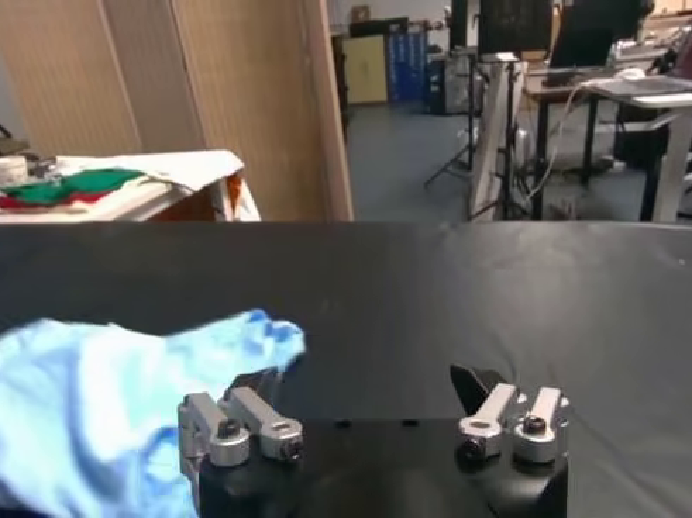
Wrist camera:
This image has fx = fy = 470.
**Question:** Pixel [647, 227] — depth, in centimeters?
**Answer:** 57.3 centimeters

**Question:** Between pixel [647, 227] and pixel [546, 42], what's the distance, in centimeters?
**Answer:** 160.7 centimeters

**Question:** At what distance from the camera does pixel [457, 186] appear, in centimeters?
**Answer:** 338.2 centimeters

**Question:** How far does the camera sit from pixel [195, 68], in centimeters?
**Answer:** 180.1 centimeters

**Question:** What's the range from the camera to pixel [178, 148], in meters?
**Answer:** 2.081 meters

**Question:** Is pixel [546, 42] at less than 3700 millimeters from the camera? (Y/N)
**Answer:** Y

